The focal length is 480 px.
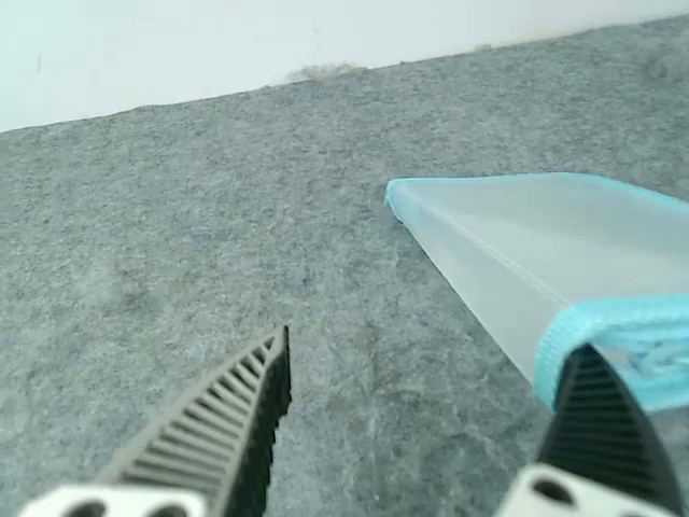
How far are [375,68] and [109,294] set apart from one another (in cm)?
27.3

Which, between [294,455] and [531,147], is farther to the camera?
[531,147]

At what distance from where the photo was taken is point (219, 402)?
0.317ft

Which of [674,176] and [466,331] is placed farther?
[674,176]

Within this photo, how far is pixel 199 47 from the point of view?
383 mm

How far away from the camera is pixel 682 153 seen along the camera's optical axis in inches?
12.00

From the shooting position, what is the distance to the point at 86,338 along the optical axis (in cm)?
26.7

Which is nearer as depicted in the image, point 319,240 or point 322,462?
point 322,462

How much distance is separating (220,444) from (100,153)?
347 mm

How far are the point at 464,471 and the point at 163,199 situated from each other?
25.1cm

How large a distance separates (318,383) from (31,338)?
16.5 cm

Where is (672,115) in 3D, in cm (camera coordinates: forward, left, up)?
(32.8, -22.2, 9.7)

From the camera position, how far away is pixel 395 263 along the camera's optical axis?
0.908 ft

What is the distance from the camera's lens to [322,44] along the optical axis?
394mm

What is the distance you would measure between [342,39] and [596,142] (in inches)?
8.19

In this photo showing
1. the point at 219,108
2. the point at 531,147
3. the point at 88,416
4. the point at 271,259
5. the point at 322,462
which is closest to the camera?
the point at 322,462

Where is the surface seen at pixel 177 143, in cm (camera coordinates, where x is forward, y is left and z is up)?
(37.0, 12.6, 8.8)

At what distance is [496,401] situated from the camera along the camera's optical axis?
22.1 cm

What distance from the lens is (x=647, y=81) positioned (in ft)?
1.164

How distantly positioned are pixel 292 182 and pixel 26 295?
0.575 feet

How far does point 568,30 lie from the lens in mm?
414

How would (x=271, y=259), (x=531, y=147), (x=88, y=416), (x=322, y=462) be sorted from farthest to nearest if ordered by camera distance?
(x=531, y=147) > (x=271, y=259) > (x=88, y=416) > (x=322, y=462)

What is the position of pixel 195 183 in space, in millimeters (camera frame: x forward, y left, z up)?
(340, 103, 53)
